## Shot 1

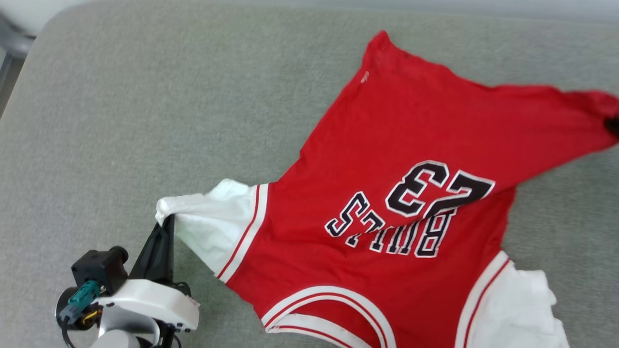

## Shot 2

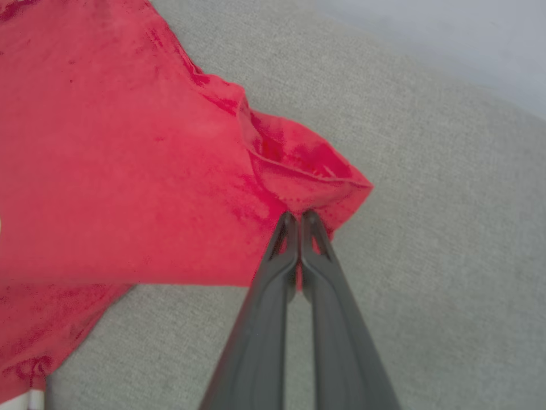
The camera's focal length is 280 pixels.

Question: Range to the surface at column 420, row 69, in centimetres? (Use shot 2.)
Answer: 24.6 cm.

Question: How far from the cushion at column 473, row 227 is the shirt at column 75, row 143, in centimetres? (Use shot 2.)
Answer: 29.8 cm.

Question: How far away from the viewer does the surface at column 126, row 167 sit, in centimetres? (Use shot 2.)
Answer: 19.1 cm.

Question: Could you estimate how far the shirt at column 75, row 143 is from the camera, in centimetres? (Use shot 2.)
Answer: 19.4 cm.

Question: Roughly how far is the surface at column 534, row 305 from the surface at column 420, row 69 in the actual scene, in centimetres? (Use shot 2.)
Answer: 22.4 cm.

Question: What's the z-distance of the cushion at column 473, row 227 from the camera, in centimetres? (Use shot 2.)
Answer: 20.6 cm.

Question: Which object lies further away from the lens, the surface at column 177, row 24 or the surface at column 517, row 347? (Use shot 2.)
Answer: The surface at column 177, row 24.

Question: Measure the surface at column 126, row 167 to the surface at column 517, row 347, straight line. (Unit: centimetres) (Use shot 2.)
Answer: 31.0 cm.

